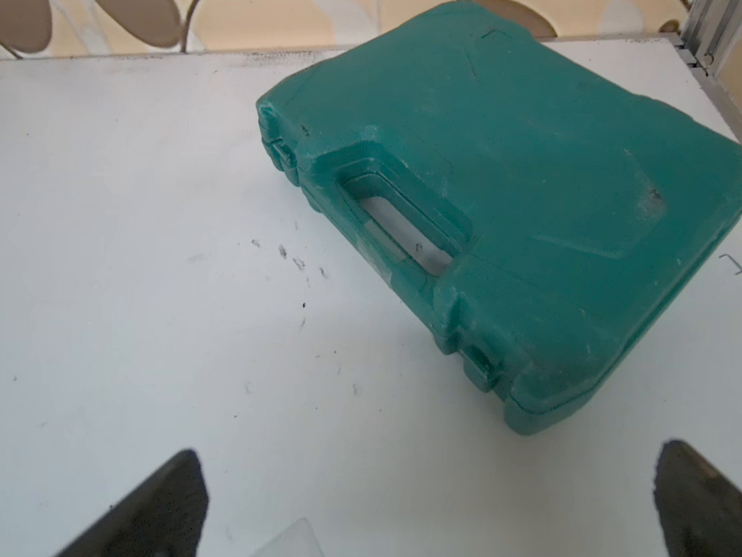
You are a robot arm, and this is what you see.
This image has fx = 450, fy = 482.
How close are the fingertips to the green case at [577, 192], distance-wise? ~16.6 centimeters
